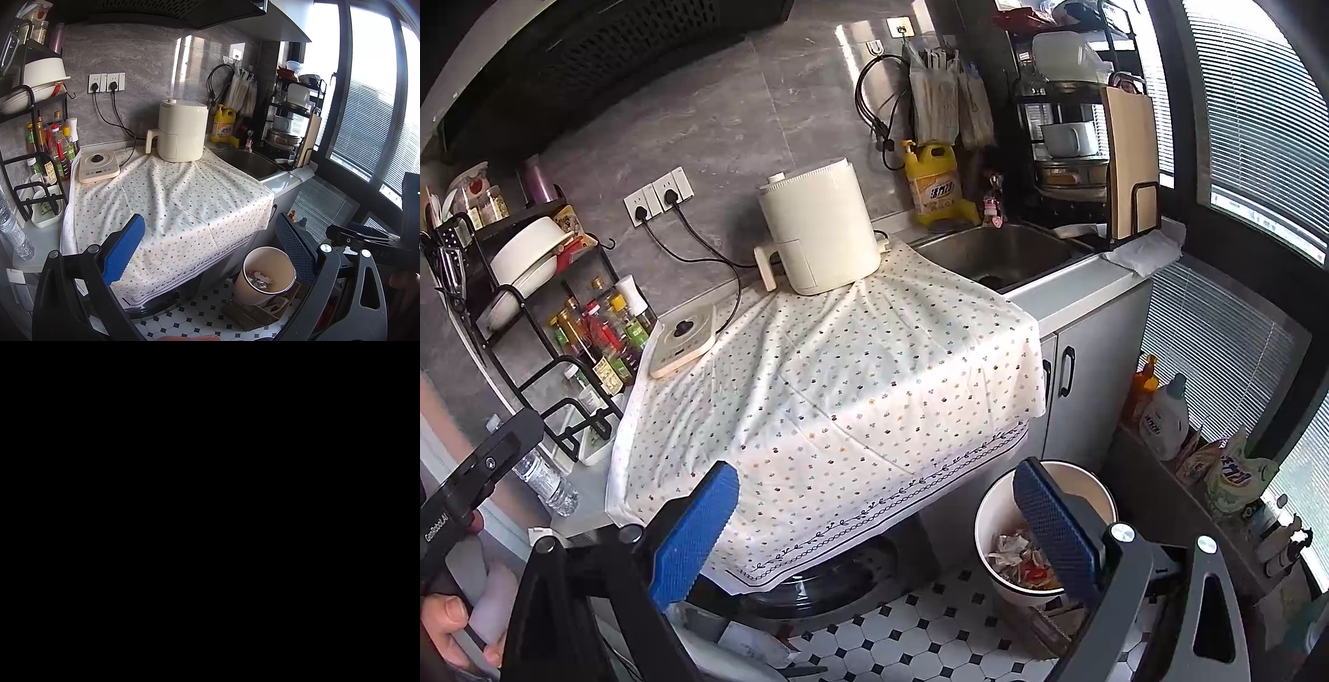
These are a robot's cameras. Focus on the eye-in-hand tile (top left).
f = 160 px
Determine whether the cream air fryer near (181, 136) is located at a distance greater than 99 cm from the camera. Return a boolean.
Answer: false
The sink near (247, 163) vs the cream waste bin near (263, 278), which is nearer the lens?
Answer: the cream waste bin
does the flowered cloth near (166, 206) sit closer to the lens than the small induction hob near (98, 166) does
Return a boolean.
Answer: true
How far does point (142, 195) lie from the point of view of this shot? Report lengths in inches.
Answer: 19.7 in
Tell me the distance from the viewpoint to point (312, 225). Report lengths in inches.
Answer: 38.7 in
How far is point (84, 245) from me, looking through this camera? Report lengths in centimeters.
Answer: 28.3 cm
